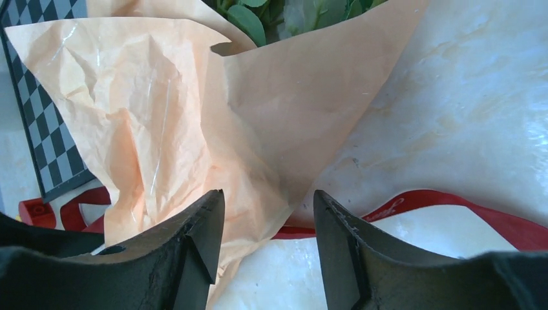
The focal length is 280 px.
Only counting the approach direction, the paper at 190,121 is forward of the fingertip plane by 0.060 metres.
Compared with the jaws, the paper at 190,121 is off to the left.
